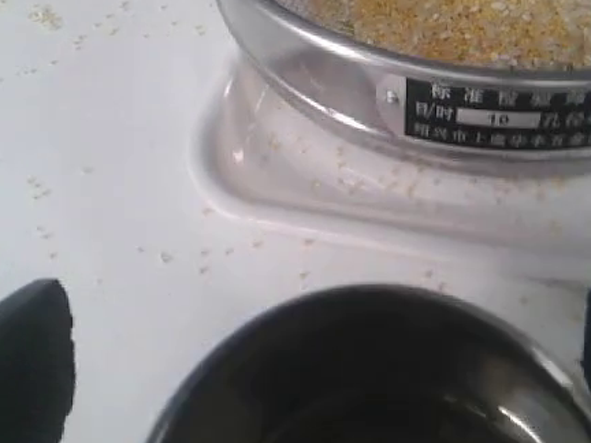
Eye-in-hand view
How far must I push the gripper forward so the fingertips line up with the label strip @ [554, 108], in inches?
Around 2.2 inches.
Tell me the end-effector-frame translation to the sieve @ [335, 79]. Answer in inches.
0.1 inches to the right, 1.0 inches up, 2.8 inches forward.
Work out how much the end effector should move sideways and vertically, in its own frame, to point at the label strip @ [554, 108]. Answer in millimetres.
56 millimetres to the right, 22 millimetres up.
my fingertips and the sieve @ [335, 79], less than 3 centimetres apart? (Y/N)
N.
